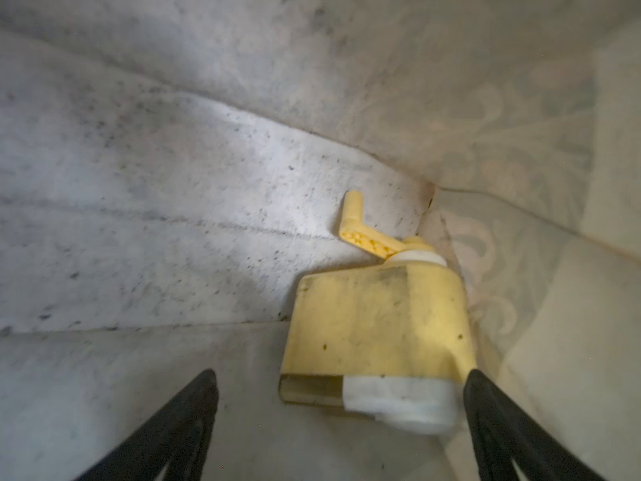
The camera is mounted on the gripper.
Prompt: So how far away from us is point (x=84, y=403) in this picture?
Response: 0.114 m from the camera.

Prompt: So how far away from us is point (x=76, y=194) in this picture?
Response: 0.116 m from the camera.

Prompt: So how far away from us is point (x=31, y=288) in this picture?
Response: 0.117 m from the camera.

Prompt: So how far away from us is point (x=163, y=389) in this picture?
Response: 0.127 m from the camera.

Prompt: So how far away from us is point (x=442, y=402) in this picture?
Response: 0.105 m from the camera.

